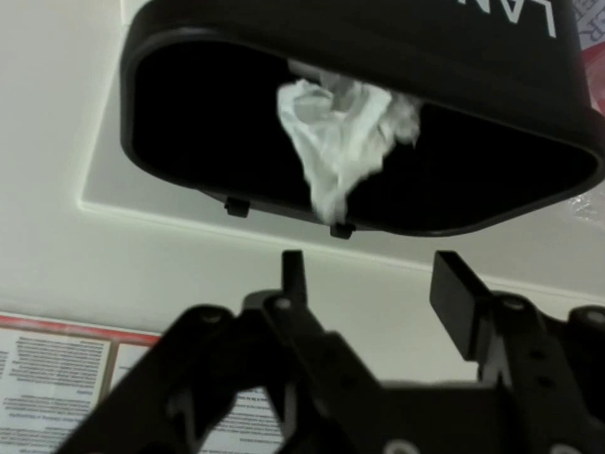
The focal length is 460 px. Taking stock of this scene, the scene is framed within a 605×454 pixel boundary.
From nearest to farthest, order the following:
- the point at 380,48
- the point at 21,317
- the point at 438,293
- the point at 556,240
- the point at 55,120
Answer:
1. the point at 380,48
2. the point at 438,293
3. the point at 21,317
4. the point at 55,120
5. the point at 556,240

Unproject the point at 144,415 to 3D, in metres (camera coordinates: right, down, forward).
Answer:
(-0.029, 0.035, 0.083)

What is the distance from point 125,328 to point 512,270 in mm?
315

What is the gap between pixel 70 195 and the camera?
1.055ft

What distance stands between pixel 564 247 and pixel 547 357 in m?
0.373

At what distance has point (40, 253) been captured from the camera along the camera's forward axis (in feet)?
1.003

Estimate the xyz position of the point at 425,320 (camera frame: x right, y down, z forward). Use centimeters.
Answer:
(9.8, 7.5, 37.7)

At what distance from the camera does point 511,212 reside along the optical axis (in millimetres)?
221

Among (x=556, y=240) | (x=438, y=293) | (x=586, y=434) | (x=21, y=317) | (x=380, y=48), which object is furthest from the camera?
(x=556, y=240)

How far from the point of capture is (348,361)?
94mm

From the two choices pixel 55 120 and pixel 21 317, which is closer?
pixel 21 317

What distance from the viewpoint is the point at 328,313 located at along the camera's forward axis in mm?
357

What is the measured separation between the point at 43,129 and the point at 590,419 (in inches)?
14.06

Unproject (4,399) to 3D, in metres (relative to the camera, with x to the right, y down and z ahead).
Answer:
(-0.183, 0.106, 0.276)

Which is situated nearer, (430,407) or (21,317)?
(430,407)

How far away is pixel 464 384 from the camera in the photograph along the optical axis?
9.9cm

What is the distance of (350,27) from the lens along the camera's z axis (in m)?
0.136

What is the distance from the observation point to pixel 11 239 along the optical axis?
0.303 m

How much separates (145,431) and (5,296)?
26.9 centimetres

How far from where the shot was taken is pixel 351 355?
9.6 centimetres

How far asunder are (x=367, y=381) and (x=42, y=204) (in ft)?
0.986

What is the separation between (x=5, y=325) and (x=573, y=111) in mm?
323
